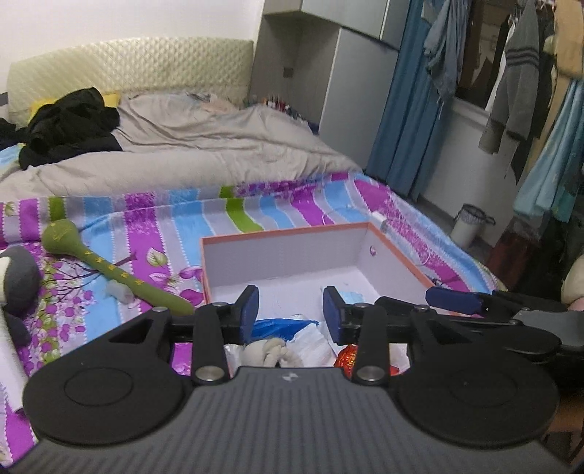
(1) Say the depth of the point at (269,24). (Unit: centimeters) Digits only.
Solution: 166.0
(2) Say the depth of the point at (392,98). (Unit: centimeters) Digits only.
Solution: 212.7
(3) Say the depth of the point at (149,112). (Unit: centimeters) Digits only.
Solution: 91.4
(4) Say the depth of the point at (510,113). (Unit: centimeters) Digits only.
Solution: 71.9
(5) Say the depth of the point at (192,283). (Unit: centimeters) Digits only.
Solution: 48.7
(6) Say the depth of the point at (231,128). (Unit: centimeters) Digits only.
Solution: 100.2
